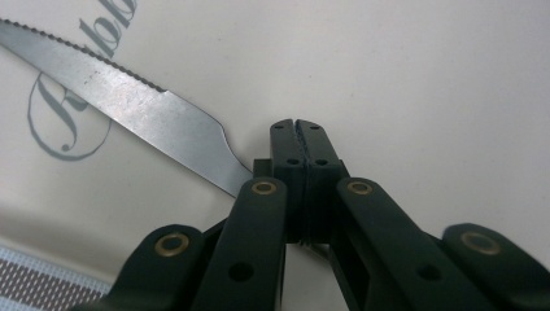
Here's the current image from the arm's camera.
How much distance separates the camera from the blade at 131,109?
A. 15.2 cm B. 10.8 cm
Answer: B
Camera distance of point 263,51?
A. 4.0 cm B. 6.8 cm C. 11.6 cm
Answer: C
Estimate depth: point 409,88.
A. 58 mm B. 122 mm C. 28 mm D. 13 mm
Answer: B
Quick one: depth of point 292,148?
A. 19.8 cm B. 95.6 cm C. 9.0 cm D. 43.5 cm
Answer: C
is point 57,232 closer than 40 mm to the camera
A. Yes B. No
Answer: B
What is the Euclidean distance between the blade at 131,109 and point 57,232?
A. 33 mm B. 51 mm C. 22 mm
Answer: B
